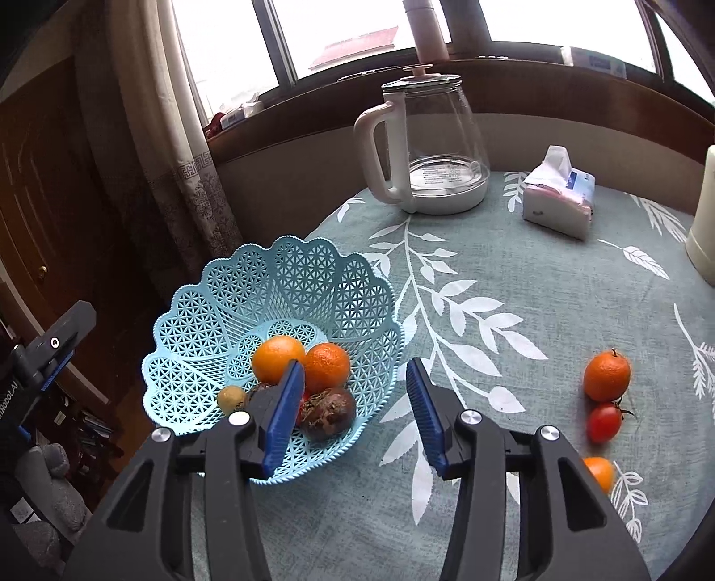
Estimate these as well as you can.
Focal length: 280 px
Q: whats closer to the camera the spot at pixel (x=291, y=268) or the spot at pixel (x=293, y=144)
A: The spot at pixel (x=291, y=268) is the nearer one.
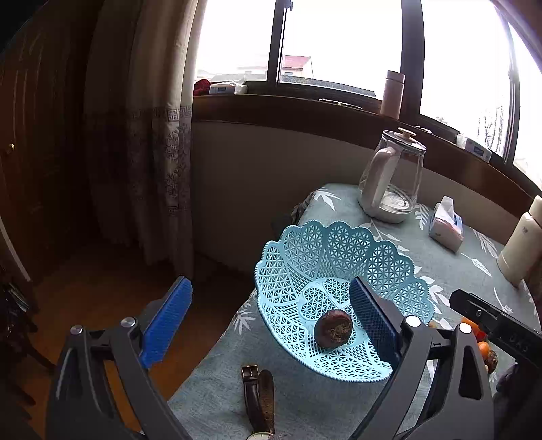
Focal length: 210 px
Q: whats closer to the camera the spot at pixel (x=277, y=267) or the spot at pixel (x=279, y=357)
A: The spot at pixel (x=279, y=357) is the nearer one.
